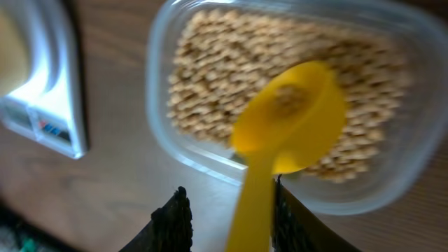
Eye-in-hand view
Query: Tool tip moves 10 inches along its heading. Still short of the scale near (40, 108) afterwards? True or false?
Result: False
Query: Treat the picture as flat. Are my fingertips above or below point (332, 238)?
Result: Above
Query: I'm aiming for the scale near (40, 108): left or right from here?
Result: Left
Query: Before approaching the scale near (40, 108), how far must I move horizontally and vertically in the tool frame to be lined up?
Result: Left 9.3 inches, down 1.2 inches
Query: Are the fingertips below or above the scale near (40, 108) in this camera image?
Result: Below
